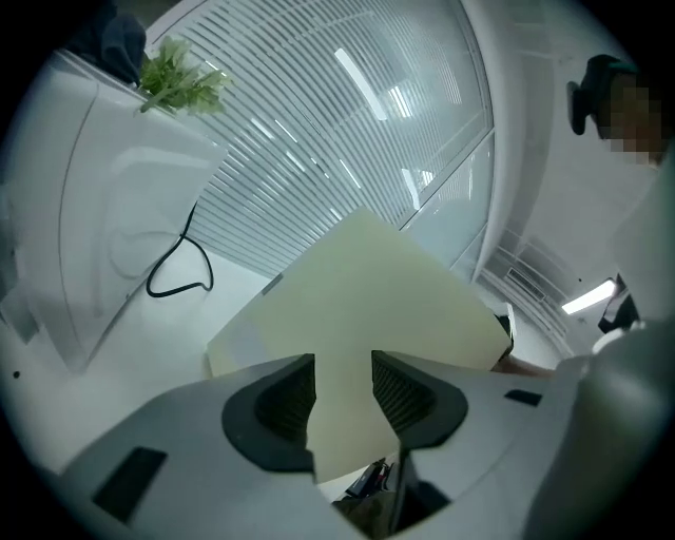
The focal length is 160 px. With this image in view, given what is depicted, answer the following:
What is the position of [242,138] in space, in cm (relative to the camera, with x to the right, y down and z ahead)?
(-24.4, -33.6, 29.3)

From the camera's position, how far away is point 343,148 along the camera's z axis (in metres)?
0.431

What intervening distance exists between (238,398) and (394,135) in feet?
2.424

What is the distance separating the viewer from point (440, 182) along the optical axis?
0.704 m

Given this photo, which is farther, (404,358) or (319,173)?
(319,173)

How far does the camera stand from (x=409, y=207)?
716 mm

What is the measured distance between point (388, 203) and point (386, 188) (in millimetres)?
71

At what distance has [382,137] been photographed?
1.494ft

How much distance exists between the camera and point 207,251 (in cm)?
37.9

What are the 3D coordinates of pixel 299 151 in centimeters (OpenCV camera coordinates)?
(-11.4, -34.4, 38.2)

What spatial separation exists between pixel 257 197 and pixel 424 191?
0.745 m

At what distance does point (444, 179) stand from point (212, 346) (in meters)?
1.107

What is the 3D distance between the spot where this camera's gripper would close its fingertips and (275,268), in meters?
0.525

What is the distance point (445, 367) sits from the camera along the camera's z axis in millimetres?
61

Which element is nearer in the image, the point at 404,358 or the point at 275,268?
the point at 404,358

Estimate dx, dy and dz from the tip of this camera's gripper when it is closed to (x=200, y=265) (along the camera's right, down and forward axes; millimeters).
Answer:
(-357, -71, 218)

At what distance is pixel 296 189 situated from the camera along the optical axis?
0.448 metres

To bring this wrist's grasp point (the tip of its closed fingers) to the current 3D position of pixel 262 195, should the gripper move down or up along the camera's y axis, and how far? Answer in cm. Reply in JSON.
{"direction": "up", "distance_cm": 27.4}

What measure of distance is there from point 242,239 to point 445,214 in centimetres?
112.2

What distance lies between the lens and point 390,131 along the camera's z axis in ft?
1.478

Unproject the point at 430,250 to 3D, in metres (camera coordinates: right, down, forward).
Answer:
(0.668, -0.158, 1.064)

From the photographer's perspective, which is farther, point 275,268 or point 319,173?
point 275,268

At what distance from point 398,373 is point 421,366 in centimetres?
1.2

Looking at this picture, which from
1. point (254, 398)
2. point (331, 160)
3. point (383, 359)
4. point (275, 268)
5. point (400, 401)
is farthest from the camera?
point (275, 268)

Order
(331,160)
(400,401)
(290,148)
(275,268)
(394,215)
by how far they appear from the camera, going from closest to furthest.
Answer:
(400,401)
(290,148)
(331,160)
(275,268)
(394,215)

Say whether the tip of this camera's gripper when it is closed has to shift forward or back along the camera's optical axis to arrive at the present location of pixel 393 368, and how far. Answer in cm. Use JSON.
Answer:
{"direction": "back", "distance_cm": 3.4}

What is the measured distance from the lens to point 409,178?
2.016 ft
